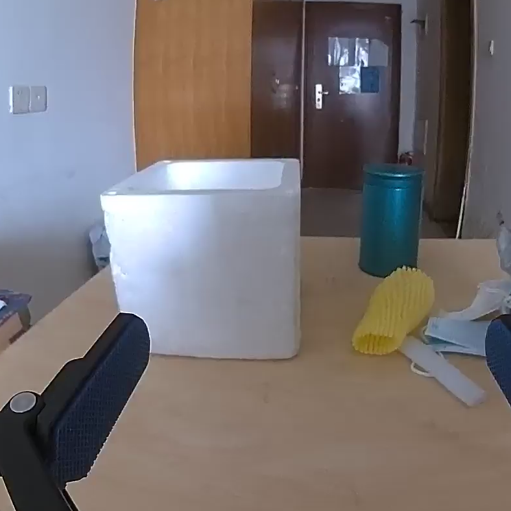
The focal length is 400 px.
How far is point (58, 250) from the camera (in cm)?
121.8
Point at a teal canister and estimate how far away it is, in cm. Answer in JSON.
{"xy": [391, 200], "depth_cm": 51.4}
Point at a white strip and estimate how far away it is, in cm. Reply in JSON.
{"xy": [412, 349], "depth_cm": 35.3}
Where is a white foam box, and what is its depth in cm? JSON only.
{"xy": [203, 238], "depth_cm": 31.8}
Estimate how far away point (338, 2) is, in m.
3.86
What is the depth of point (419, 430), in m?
0.26
